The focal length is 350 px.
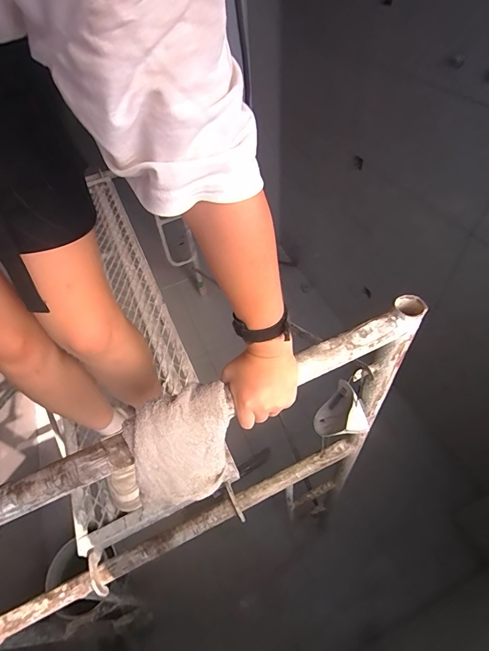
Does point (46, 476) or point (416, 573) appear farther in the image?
point (416, 573)

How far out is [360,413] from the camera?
67.8 centimetres

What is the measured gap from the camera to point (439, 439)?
186.7 centimetres

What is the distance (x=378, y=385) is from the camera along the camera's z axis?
643 millimetres

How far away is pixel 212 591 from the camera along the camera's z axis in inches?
69.42

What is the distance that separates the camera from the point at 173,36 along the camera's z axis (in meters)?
0.19

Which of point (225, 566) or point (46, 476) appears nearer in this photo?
point (46, 476)

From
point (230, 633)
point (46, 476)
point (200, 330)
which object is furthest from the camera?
point (200, 330)

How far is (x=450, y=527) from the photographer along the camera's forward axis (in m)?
1.72

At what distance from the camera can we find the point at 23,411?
2188 mm

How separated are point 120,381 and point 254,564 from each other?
1629mm

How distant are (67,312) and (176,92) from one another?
14.11 inches

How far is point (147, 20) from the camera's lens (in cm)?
17.5

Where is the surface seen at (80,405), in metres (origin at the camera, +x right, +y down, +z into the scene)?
(-0.324, 0.159, 0.701)

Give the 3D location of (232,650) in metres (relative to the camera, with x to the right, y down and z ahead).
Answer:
(-0.057, 1.506, 1.644)

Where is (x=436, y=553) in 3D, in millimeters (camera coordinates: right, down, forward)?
(916, 1086, 1691)

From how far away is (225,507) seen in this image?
0.81 meters

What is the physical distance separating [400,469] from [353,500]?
31.1 cm

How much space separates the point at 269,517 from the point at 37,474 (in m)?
1.74

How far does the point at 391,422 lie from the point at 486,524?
23.93 inches

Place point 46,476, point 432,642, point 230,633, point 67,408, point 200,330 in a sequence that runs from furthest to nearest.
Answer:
point 200,330, point 230,633, point 432,642, point 67,408, point 46,476

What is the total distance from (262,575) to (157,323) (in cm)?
141.8

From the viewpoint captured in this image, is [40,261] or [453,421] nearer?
[40,261]
